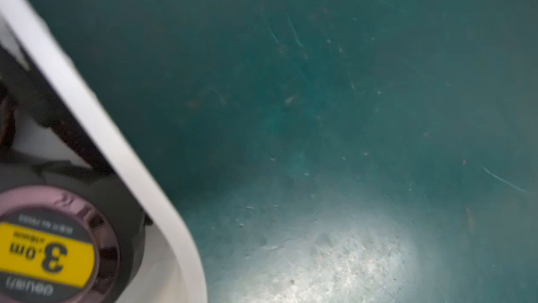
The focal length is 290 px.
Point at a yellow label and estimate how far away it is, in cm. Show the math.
Pixel: (26, 252)
Opposite edges: (35, 277), (44, 232)
Apparent size = sqrt((44 - 35)^2 + (277 - 232)^2) = 46 px
True size ≈ 1.5 cm
Distance from the camera = focal length * true size / apparent size = 290 * 1.5 / 46 = 9.5 cm
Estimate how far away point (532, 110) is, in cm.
18.3
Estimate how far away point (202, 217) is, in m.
0.14
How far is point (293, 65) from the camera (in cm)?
14.6
